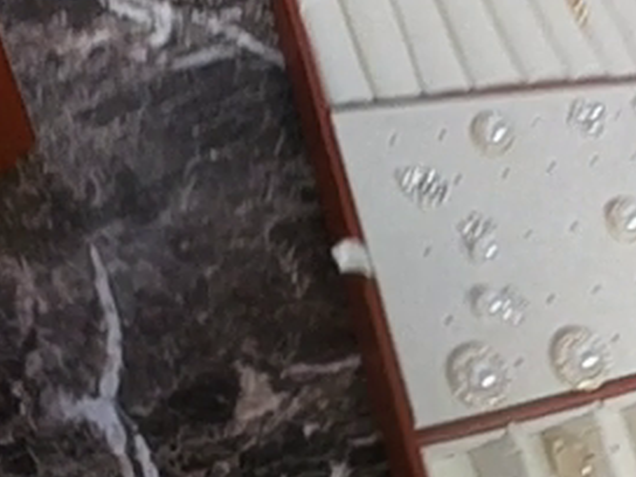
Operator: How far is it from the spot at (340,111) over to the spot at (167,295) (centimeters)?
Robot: Roughly 6.9 centimetres
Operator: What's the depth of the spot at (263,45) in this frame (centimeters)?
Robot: Roughly 25.4 centimetres
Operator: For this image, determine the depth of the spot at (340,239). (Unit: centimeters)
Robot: Roughly 21.5 centimetres
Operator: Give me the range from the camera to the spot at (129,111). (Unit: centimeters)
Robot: Roughly 23.9 centimetres
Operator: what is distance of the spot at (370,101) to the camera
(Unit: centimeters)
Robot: Roughly 22.1 centimetres
